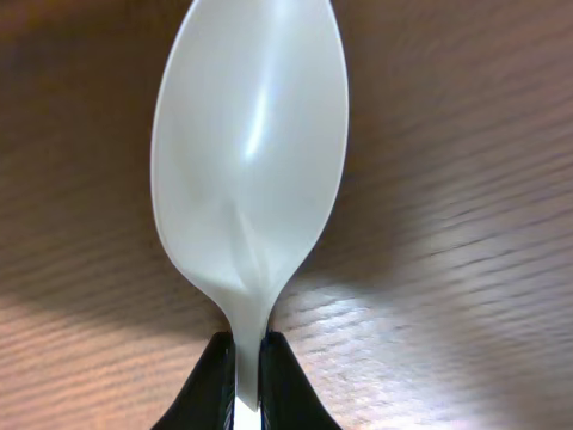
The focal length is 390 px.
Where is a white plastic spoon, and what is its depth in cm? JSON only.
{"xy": [250, 155], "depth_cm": 7.8}
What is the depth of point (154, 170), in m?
0.080
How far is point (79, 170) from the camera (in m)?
0.087
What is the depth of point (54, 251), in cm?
9.5
